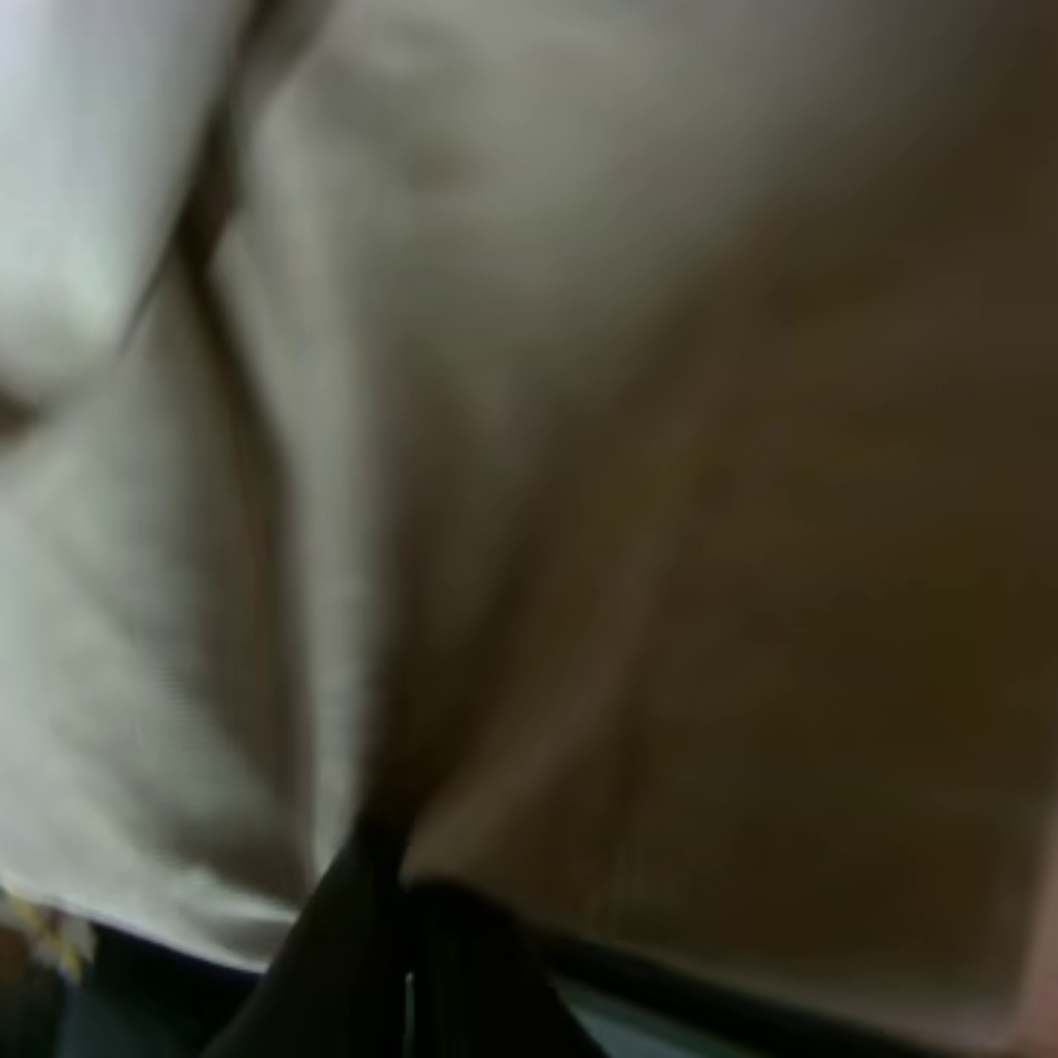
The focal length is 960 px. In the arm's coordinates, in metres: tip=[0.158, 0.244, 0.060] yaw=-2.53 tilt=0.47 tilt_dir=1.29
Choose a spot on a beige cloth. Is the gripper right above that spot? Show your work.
Beige cloth: pixel (504, 501)
Spot straight below the gripper: (561, 511)
Offset right in the image ≈ -0.008 m
Offset up in the image ≈ 0.001 m
Image right, in the arm's axes = (cos(yaw), sin(yaw)) = (cos(-2.53), sin(-2.53)) = (-0.819, -0.574)
Image up, in the arm's axes = (-sin(yaw), cos(yaw)) = (0.574, -0.819)
Move = offset right · image right + offset up · image up = -0.008 · (-0.819, -0.574) + 0.001 · (0.574, -0.819) = (0.007, 0.004) m
Goal = tip + move = (0.158, 0.244) + (0.007, 0.004) = (0.165, 0.248) m
Distance to move = √(0.007² + 0.004²) = 0.008 m
Lined up (within 0.02 m)? 0.008 < 0.02, so yes
